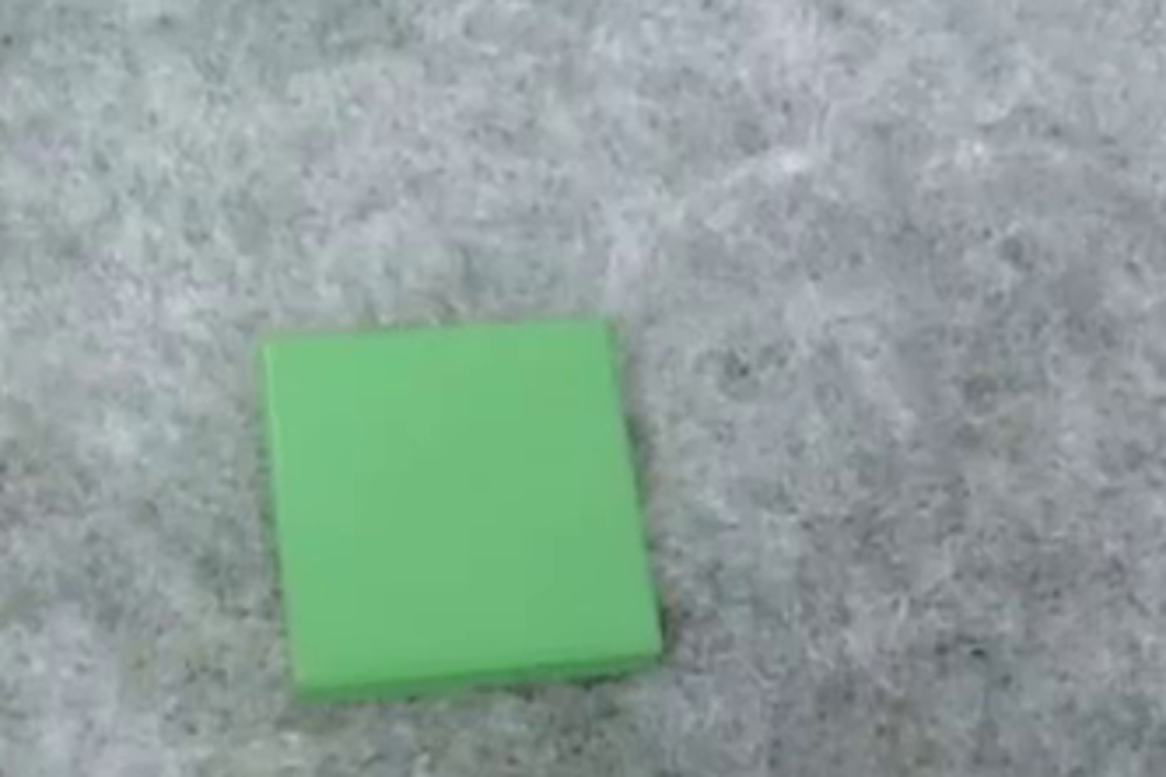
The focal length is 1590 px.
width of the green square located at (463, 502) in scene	37 mm
